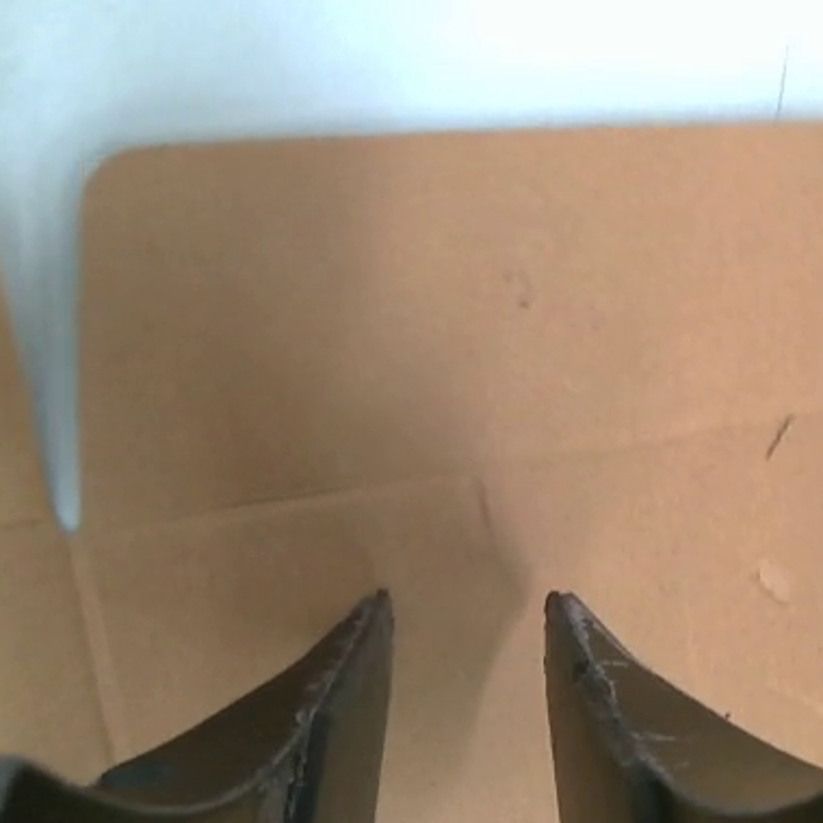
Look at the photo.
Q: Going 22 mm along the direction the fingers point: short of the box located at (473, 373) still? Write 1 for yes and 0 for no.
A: 1
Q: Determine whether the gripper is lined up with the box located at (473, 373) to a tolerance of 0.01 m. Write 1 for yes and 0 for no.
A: 0
